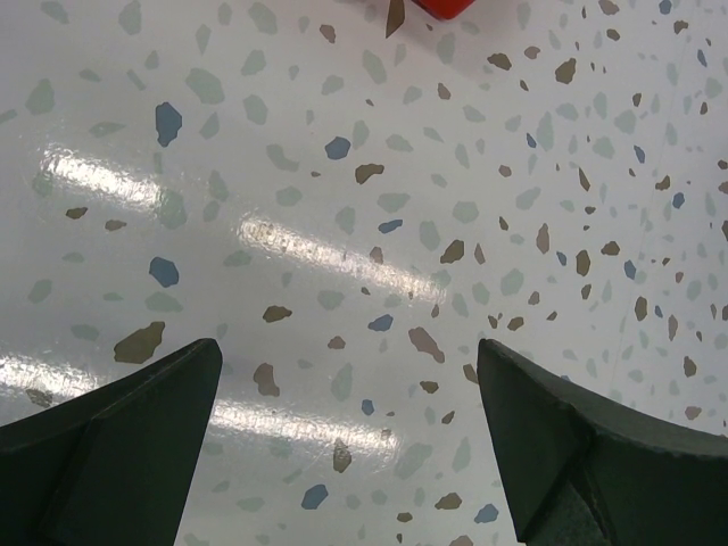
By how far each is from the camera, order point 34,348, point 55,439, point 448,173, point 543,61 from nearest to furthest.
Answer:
point 55,439 → point 34,348 → point 448,173 → point 543,61

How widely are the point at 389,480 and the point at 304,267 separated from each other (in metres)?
0.136

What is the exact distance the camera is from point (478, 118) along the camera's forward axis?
11.31 inches

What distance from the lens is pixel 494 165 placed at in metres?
0.292

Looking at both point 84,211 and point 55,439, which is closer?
point 55,439

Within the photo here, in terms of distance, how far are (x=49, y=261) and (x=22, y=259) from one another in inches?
0.40

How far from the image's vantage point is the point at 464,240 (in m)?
0.283

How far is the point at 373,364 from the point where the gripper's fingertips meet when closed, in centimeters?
11.4

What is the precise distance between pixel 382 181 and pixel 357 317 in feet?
0.267

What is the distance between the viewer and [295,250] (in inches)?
9.52

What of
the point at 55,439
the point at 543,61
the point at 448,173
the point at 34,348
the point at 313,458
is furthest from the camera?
the point at 543,61

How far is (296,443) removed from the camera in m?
0.242

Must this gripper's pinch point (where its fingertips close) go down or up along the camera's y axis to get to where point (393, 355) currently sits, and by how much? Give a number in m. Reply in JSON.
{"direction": "down", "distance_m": 0.022}

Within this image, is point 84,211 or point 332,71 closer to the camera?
point 84,211

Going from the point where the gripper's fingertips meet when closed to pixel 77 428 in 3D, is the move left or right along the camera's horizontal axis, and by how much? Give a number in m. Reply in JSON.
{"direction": "left", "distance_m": 0.043}

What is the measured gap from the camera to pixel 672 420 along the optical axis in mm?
358

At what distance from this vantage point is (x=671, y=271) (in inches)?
14.09

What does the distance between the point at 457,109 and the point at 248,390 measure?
0.210m

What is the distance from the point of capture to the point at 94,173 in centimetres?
20.6

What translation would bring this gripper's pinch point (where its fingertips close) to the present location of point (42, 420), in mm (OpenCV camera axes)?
(-53, 2, -67)

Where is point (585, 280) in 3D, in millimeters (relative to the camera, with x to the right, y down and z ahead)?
(156, 3, 322)

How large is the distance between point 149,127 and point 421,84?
6.18 inches

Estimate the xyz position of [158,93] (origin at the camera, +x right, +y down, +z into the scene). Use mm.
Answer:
(-105, -90, 216)

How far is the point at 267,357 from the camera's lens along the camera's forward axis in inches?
9.29

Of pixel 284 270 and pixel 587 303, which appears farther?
pixel 587 303

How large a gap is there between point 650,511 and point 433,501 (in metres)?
0.239

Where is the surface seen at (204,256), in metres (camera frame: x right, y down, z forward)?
(-0.085, -0.010, 0.224)
